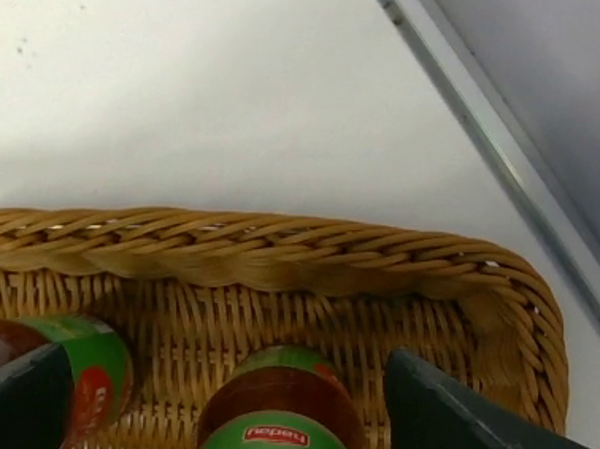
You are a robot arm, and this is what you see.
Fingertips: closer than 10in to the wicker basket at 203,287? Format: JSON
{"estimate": true}
